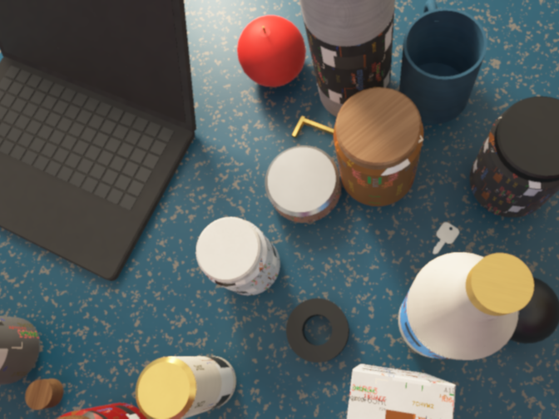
Estimate how far from the lens the mug seen at <441, 55> is. Measure in cm. Just the number. Answer: 58.7
Estimate how far from the lens the cylinder seen at <44, 394> is. Measure in cm. Just the number. Answer: 56.1
Estimate how far from the lens the can seen at <303, 184> is. Measure in cm. Just the number. Answer: 55.9
Estimate how far from the lens the laptop seen at <76, 125> is. Measure in cm. Just the number. Answer: 66.0
Estimate how far from the lens the surface at <176, 357> is. Measure in cm. Just the number. Answer: 43.8
Estimate how far from the lens the surface at <53, 394> is. Measure in cm. Just the number. Answer: 56.2
